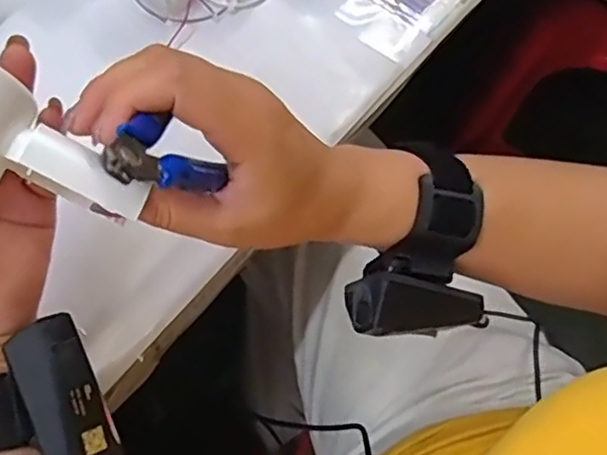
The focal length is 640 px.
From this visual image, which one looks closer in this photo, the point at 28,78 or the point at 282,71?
the point at 28,78

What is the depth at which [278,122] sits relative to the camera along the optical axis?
28.1cm

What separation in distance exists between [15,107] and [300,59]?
9.49 inches

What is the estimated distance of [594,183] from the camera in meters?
0.353

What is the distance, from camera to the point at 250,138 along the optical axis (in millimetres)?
261

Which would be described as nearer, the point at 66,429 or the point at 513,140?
the point at 66,429

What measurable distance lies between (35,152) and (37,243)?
0.250ft

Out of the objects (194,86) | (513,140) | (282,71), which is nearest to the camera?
(194,86)

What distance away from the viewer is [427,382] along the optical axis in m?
0.494

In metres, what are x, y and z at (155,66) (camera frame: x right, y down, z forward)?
(-0.059, -0.064, 0.247)

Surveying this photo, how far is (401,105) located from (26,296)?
3.032 ft

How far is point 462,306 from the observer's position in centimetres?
34.8

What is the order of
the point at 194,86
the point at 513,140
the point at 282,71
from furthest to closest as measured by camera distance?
the point at 513,140, the point at 282,71, the point at 194,86

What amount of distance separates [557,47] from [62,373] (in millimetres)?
870

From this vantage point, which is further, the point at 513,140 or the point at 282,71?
the point at 513,140

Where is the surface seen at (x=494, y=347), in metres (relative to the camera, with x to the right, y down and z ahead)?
(0.142, 0.092, 0.509)

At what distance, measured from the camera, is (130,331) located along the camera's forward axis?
1.176ft

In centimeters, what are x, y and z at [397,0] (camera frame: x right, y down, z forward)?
(6.5, -16.3, 47.1)

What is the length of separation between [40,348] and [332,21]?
1.007ft

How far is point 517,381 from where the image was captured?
1.614 feet

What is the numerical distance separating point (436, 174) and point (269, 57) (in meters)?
0.170

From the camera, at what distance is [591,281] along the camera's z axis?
14.03 inches

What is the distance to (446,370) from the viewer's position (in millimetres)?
500
